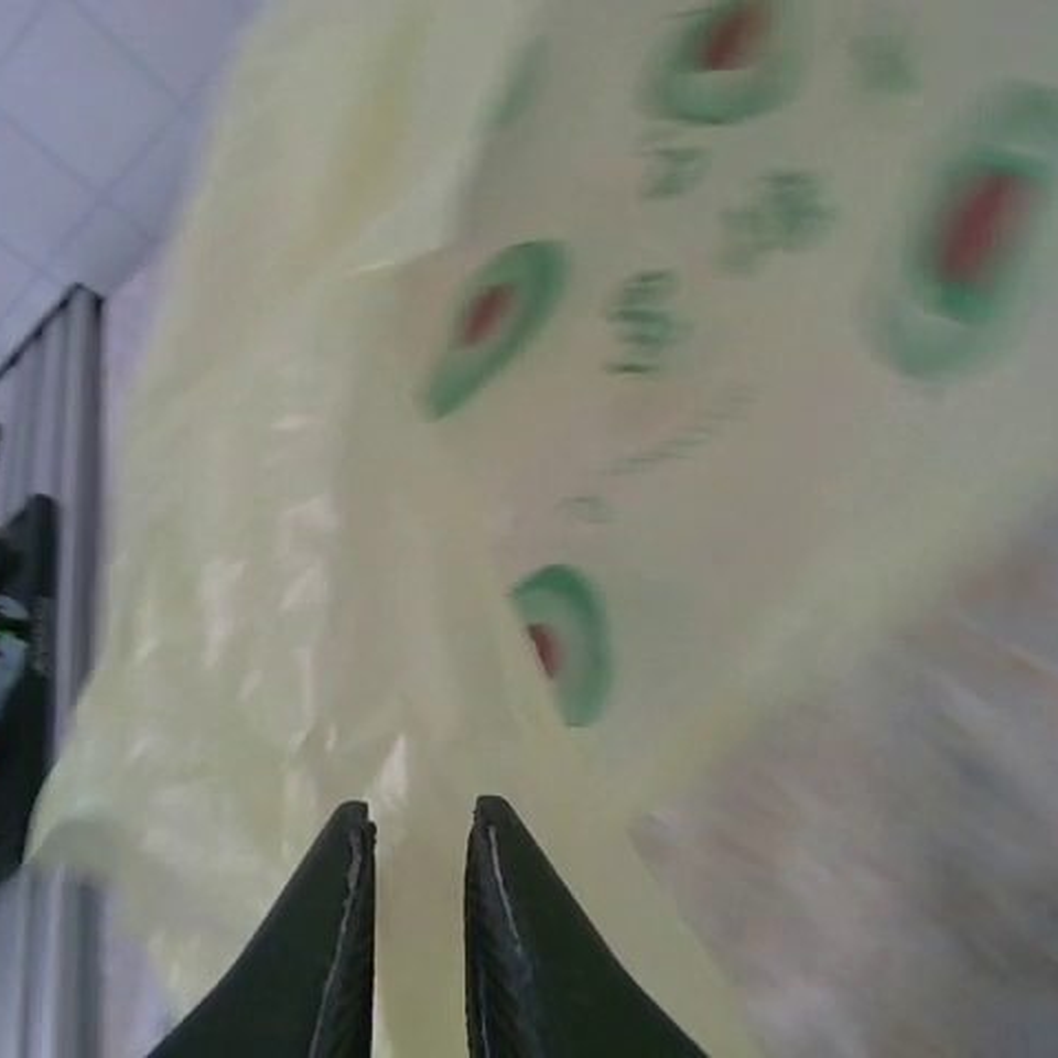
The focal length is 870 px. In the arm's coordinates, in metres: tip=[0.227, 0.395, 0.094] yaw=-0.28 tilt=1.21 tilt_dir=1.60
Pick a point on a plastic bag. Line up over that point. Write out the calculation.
Plastic bag: at (719, 281)
Going straight down, the gripper lands at: (723, 960)
Gap right in the picture ≈ 0.039 m
Gap up in the picture ≈ 0.130 m
Picture right, in the arm's axes = (cos(yaw), sin(yaw)) = (cos(-0.28), sin(-0.28)) = (0.961, -0.276)
Picture up, in the arm's axes = (-sin(yaw), cos(yaw)) = (0.276, 0.961)
Move = gap right × picture right + gap up × picture up = 0.039 × (0.961, -0.276) + 0.130 × (0.276, 0.961) = (0.073, 0.114) m
Target = tip + move = (0.227, 0.395) + (0.073, 0.114) = (0.300, 0.509) m
Length of the move = √(0.073² + 0.114²) = 0.135 m
Lined up before the move (within 0.02 m)? 0.135 ≥ 0.02, so no
